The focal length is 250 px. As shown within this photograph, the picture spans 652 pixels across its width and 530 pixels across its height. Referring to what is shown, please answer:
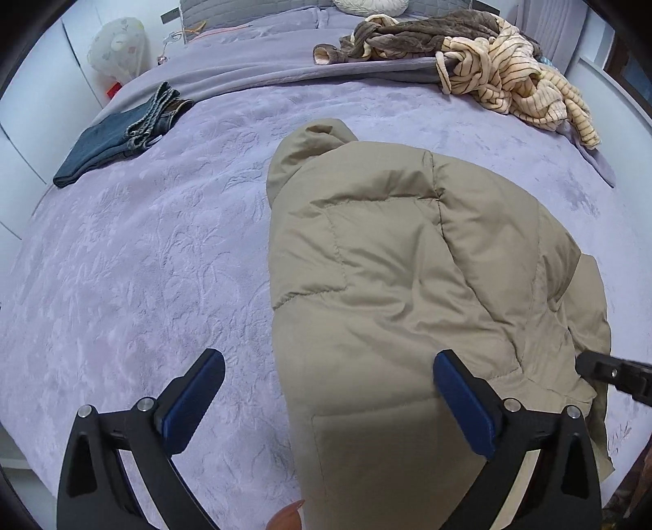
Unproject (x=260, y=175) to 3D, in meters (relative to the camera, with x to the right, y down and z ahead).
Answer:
(-0.085, -0.129, 0.292)

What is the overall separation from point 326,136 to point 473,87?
46.9 cm

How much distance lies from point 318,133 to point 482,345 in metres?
0.178

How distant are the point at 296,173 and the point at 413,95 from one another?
414 mm

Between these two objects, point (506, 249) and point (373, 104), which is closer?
point (506, 249)

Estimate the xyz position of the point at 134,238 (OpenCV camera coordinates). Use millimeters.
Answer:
(-247, -51, 250)

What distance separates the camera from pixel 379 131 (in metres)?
0.318

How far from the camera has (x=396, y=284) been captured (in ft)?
0.403

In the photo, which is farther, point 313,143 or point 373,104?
point 373,104

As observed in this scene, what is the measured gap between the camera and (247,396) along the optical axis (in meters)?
0.196

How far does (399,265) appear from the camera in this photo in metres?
0.124

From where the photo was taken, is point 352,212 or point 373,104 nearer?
point 352,212

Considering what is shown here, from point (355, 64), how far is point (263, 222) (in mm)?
395

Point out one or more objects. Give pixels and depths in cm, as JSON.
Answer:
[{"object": "bed", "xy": [122, 265], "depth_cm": 23.8}, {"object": "beige puffer jacket", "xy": [399, 277], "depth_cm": 12.3}]

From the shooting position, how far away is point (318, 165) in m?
0.157

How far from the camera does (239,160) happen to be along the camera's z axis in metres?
0.303

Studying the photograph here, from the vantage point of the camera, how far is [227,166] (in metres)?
0.299

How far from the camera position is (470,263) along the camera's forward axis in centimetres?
11.6
